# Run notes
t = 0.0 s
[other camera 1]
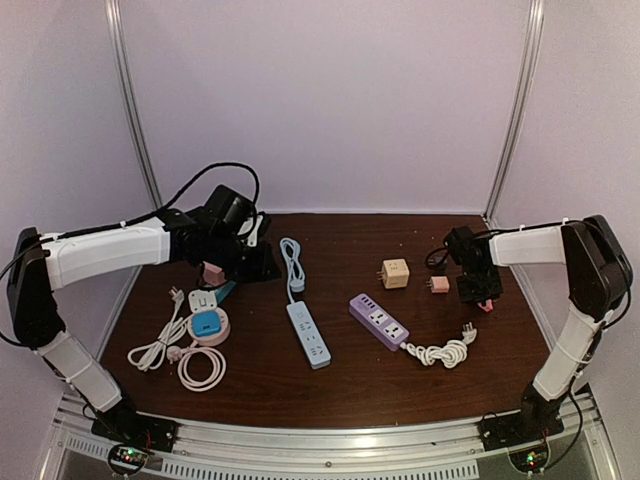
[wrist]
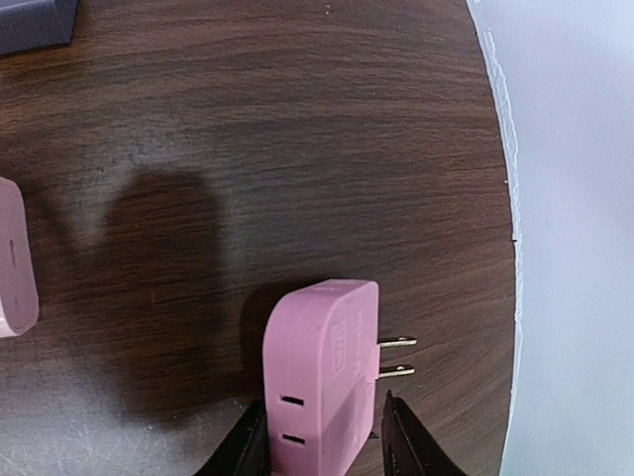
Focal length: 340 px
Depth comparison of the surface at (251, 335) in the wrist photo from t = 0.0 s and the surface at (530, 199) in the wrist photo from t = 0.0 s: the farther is the surface at (530, 199) in the wrist photo from t = 0.0 s.
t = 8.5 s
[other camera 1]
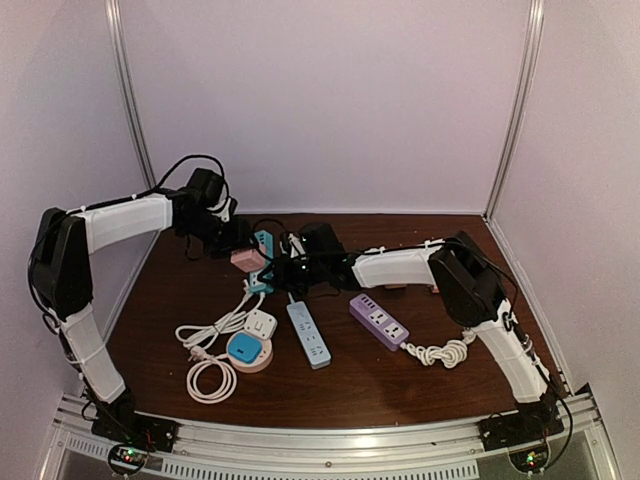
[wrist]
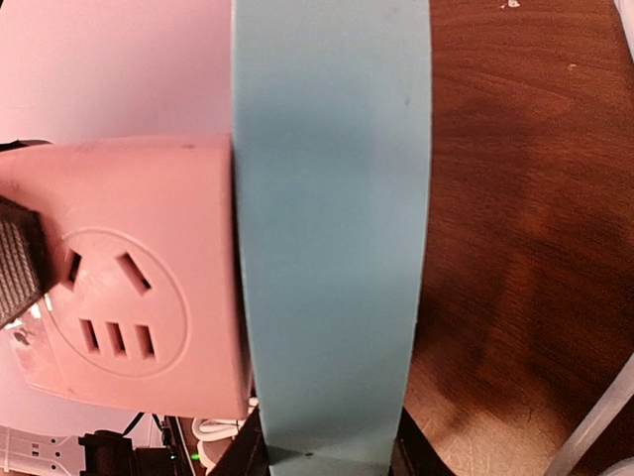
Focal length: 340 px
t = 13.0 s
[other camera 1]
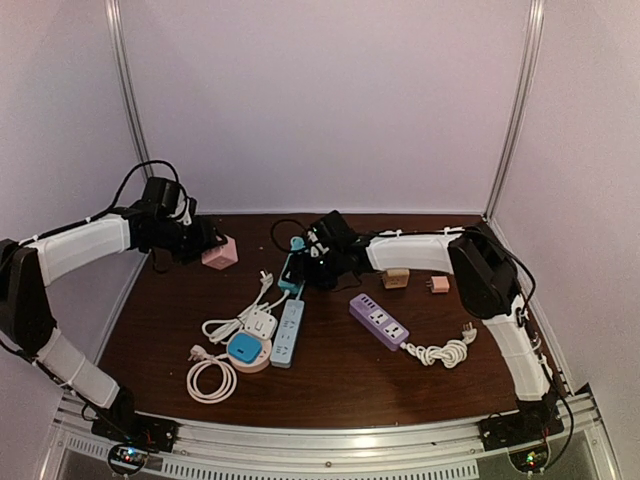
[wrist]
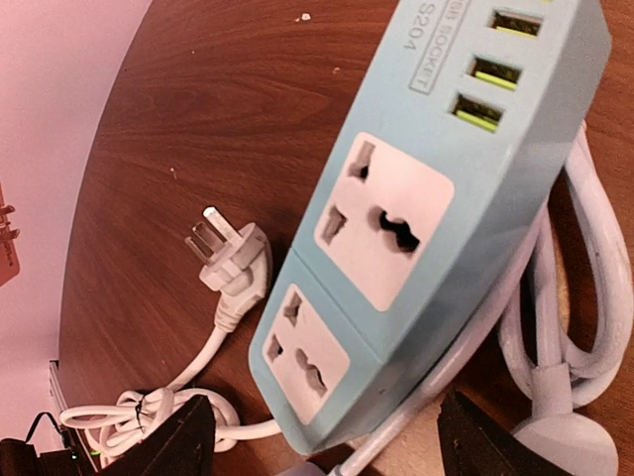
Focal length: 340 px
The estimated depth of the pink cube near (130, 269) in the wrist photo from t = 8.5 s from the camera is 2 inches.
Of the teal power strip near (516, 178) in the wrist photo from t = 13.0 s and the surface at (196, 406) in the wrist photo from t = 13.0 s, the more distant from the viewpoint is the surface at (196, 406) in the wrist photo from t = 13.0 s.
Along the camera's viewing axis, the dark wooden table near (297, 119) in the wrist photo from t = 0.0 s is 5 inches out.
